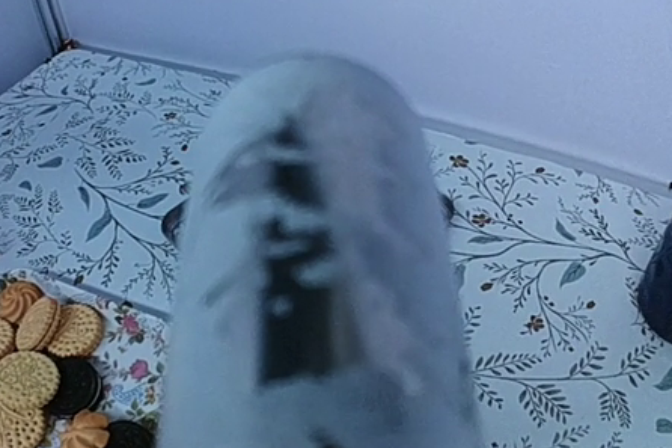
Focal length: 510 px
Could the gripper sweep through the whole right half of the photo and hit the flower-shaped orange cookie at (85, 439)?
no
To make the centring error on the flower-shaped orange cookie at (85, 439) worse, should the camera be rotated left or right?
right
